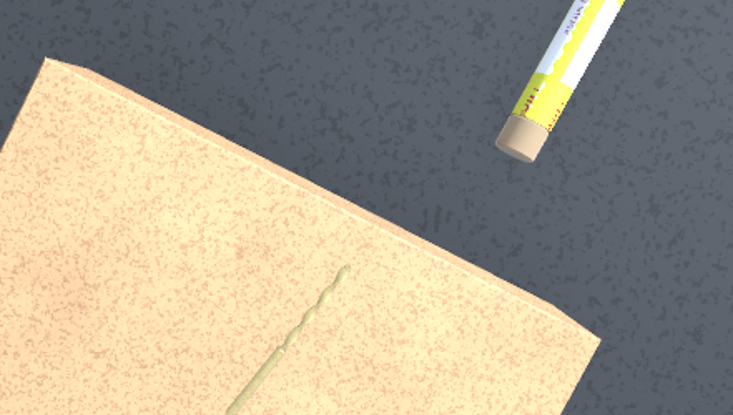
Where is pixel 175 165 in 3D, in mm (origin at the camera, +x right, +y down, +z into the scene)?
(-59, -13, 192)

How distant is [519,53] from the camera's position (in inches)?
9.49

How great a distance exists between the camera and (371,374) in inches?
8.14

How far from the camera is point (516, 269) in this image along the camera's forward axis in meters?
0.251

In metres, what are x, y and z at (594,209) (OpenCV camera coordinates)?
(0.085, 0.000, 0.251)

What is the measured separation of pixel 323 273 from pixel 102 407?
3.23 inches

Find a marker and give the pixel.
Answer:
[595, 5]

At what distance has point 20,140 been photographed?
18.7 cm

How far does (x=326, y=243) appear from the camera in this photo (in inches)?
7.88

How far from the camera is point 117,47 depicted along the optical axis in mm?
226

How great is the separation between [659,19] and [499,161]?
0.079m

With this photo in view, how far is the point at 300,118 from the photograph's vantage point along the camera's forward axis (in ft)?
0.774

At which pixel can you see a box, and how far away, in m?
[168,321], 0.198 m

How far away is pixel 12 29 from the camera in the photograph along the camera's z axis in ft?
0.726
